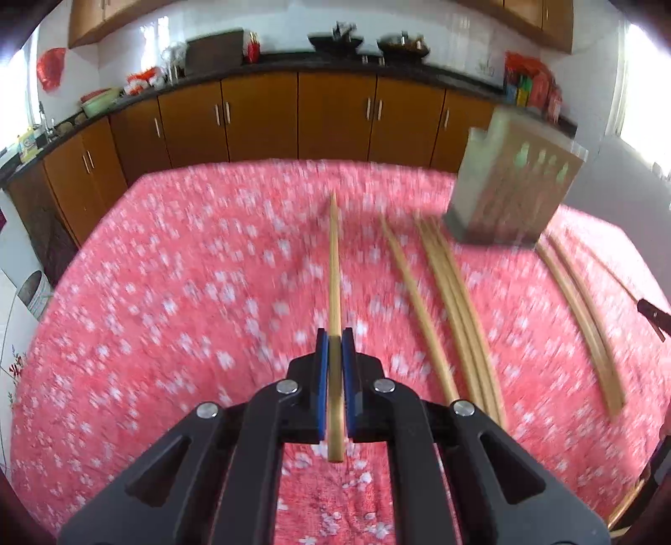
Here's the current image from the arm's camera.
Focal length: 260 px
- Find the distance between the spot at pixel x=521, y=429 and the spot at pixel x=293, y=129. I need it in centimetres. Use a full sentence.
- Measured point to point, the spot at pixel x=521, y=429 and the spot at pixel x=293, y=129 are 134.6 centimetres apart.
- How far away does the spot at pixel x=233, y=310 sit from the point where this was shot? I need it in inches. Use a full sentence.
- From the viewpoint of this photo, the spot at pixel x=233, y=310 is 6.8 inches away.
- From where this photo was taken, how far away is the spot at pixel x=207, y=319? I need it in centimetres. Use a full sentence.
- The camera sees the spot at pixel x=207, y=319 at a depth of 16.4 centimetres.
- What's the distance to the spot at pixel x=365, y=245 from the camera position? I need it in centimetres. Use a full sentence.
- Relative to the camera, the spot at pixel x=365, y=245 sits at a depth of 22.7 centimetres.
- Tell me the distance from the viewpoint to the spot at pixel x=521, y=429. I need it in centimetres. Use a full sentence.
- Looking through the camera, the spot at pixel x=521, y=429 is about 11.6 centimetres away.
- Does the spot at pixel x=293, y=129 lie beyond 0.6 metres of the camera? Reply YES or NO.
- YES
